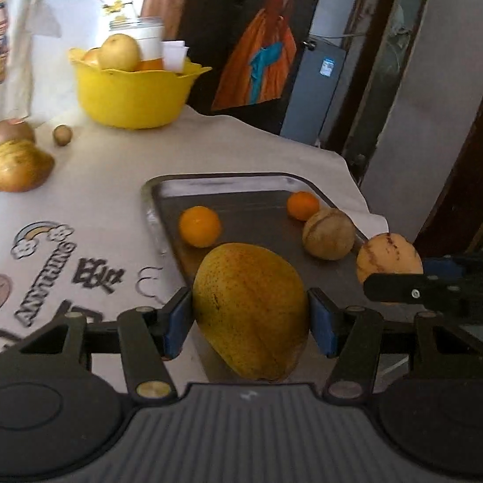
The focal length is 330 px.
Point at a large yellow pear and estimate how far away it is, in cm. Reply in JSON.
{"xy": [250, 300], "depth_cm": 12.6}
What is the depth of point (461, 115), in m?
0.917
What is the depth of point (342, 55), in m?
1.711
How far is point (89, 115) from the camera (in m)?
0.409
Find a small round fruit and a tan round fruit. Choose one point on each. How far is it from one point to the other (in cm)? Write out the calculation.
Small round fruit: at (198, 223), depth ≈ 25.6 cm
Tan round fruit: at (328, 231), depth ≈ 27.9 cm
Difference in the image plane ≈ 10.9 cm
Depth difference = 27.9 − 25.6 = 2.3 cm
Straight-line distance = √(difference in the image plane² + depth difference²) = √(10.9² + 2.3²) = 11.1 cm
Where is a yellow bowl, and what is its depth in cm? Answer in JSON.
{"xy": [137, 100], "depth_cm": 38.6}
